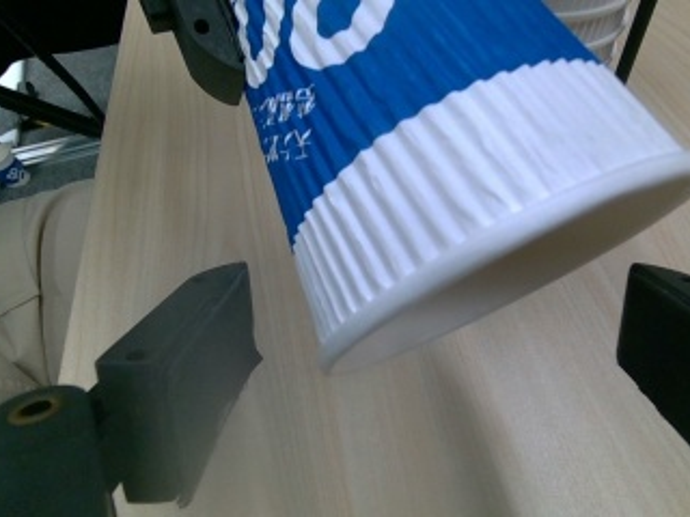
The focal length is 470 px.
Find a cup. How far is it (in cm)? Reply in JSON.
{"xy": [473, 160], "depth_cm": 5.8}
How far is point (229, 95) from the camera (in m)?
0.109
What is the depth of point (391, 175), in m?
0.064
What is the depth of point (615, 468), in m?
0.157
